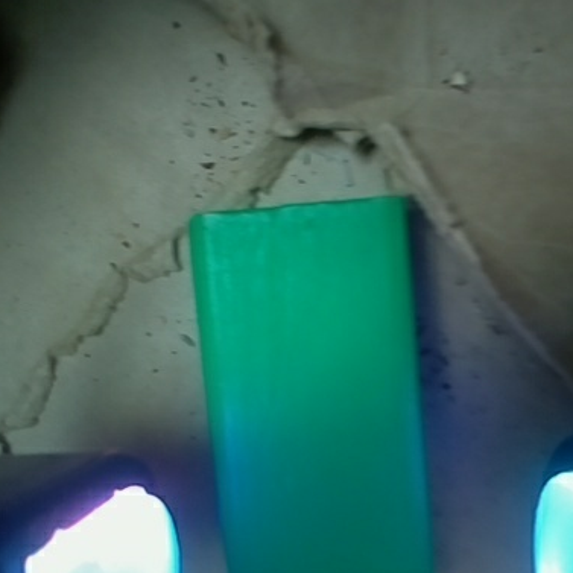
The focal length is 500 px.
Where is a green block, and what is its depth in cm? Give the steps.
Location: (301, 284)
Opposite edges: (211, 430), (419, 415)
Apparent span = sqrt((419 - 211)**2 + (430 - 415)**2) = 209 px
True span ~ 2.8 cm
Distance = focal length * true span / apparent span = 500 * 2.8 / 209 = 6.7 cm
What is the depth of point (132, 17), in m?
0.08
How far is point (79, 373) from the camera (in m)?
0.08
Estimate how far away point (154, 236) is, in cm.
8.0
